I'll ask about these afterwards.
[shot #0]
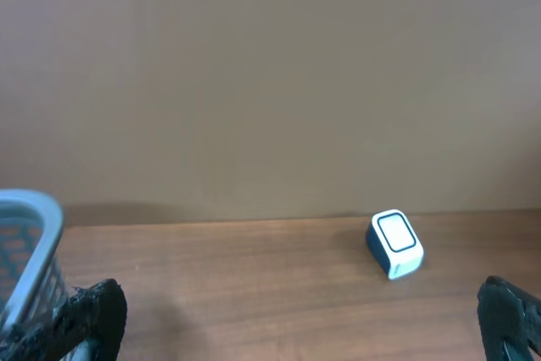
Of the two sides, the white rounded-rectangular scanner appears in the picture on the right.
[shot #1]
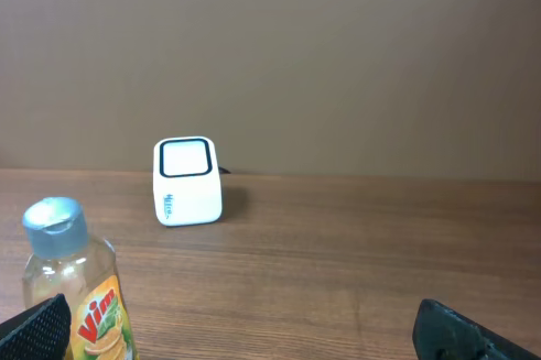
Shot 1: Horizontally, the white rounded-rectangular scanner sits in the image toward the left.
